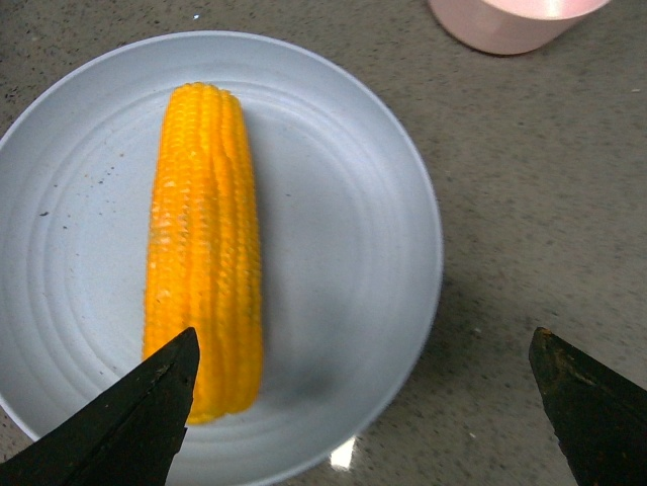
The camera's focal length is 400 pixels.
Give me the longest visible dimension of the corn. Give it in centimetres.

14.9 centimetres

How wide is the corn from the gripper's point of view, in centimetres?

4.6 centimetres

